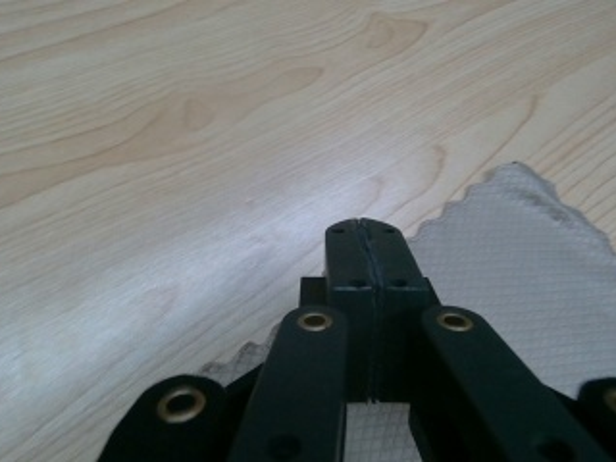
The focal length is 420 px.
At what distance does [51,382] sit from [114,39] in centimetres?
13.0

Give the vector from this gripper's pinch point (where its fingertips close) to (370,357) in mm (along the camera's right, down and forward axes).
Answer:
(-1, 18, -31)

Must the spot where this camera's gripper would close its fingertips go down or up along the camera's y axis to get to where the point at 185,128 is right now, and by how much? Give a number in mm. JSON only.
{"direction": "up", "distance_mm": 45}

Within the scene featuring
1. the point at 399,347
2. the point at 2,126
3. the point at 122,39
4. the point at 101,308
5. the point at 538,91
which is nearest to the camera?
the point at 399,347

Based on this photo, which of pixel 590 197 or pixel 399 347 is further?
pixel 590 197

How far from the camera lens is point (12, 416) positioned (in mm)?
108

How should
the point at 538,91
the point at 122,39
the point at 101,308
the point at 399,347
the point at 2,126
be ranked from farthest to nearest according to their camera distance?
the point at 538,91 > the point at 122,39 > the point at 2,126 > the point at 101,308 > the point at 399,347

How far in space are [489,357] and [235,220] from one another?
0.318 feet

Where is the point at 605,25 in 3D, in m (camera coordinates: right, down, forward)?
(0.170, -0.117, 0.233)

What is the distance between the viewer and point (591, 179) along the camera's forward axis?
177mm

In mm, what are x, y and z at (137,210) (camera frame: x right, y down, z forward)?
(-56, -7, 138)

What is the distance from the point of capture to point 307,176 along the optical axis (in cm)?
15.4

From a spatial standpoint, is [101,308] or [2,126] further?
[2,126]

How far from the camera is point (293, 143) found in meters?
0.160

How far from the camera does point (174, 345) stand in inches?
4.78

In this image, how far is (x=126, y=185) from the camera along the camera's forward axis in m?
0.141

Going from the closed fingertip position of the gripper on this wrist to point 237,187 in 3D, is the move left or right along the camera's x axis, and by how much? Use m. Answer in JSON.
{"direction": "left", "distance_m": 0.038}

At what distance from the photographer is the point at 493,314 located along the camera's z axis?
141mm

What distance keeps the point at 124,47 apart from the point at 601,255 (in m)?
0.206

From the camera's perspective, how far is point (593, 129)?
7.53 inches

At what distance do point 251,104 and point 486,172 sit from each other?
99mm

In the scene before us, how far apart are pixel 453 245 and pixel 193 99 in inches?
4.43

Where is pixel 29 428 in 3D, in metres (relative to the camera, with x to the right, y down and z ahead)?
(-0.071, 0.051, 0.107)

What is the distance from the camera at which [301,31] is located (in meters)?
0.188

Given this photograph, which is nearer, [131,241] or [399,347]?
[399,347]

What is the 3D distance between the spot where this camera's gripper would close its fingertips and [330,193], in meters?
0.045

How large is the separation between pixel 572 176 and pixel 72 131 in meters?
0.199
